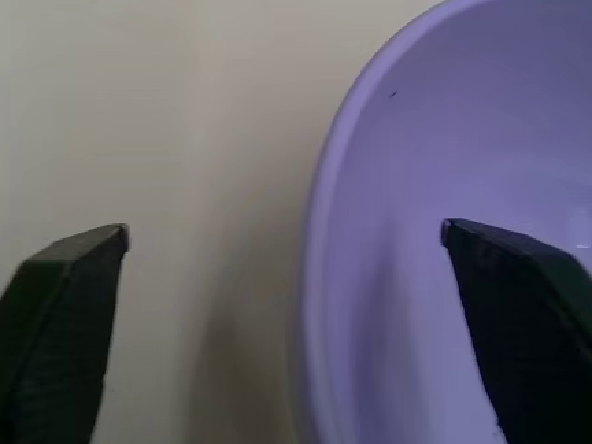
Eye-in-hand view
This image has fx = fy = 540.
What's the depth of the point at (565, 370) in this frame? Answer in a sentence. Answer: The point at (565, 370) has a depth from the camera of 0.069 m.
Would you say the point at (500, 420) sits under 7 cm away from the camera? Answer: No.
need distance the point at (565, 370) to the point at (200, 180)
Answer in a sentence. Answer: Between the point at (565, 370) and the point at (200, 180), the distance is 0.099 m.
